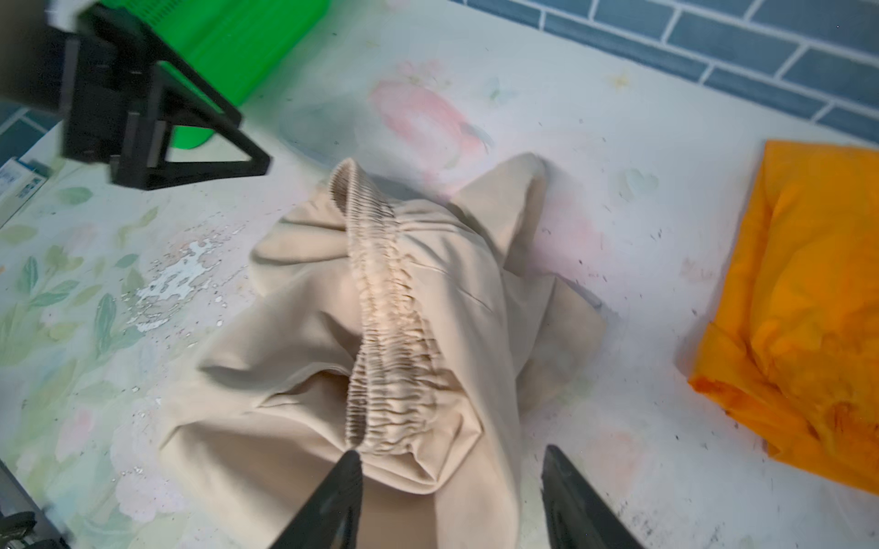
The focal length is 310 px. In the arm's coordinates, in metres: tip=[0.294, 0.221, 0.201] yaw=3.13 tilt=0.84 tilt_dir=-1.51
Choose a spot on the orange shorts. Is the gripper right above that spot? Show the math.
Orange shorts: pixel (808, 309)
Spot straight below the gripper: (456, 436)
Error right in the picture ≈ 0.272 m
Error up in the picture ≈ 0.082 m
Picture right, in the arm's axes = (cos(yaw), sin(yaw)) = (cos(3.13), sin(3.13)) = (-1.000, 0.012)
Picture up, in the arm's axes = (-sin(yaw), cos(yaw)) = (-0.012, -1.000)
Move = error right × picture right + error up × picture up = 0.272 × (-1.000, 0.012) + 0.082 × (-0.012, -1.000) = (-0.273, -0.079) m
Target = tip + move = (0.294, 0.221) + (-0.273, -0.079) = (0.021, 0.142) m
Distance to move = √((-0.273)² + (-0.079)²) = 0.284 m
Lined up (within 0.02 m)? 0.284 ≥ 0.02, so no
